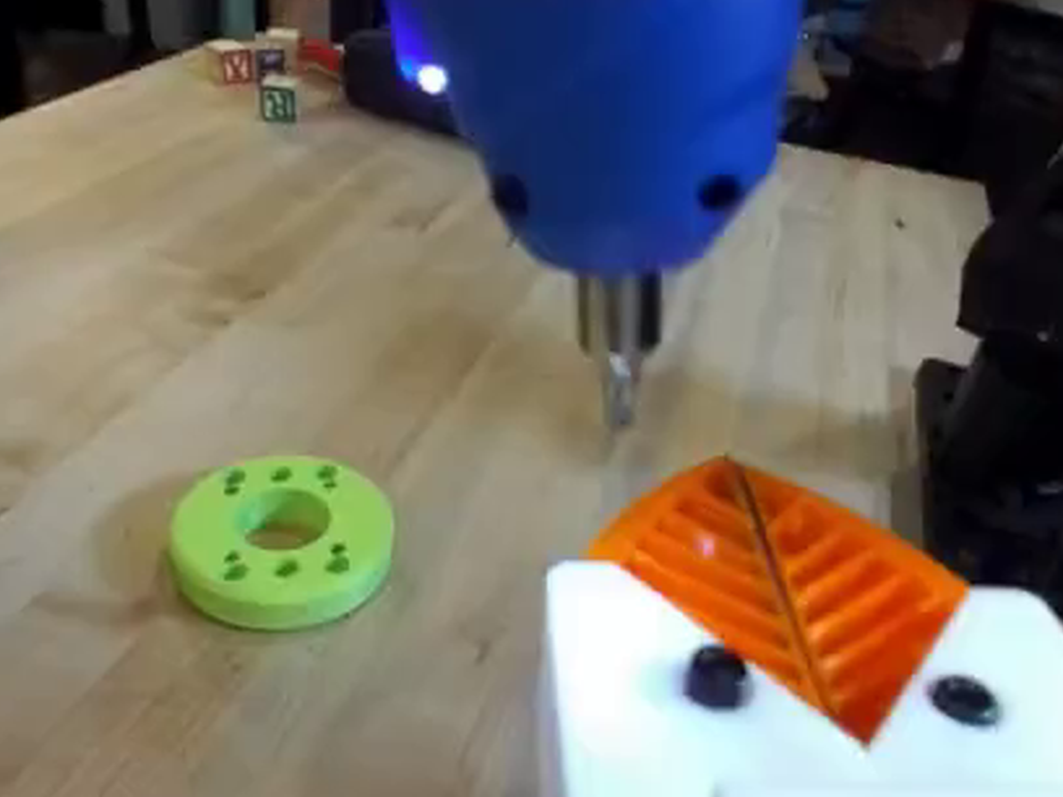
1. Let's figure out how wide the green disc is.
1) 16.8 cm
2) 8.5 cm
2
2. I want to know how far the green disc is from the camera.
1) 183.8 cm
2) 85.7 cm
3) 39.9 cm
3
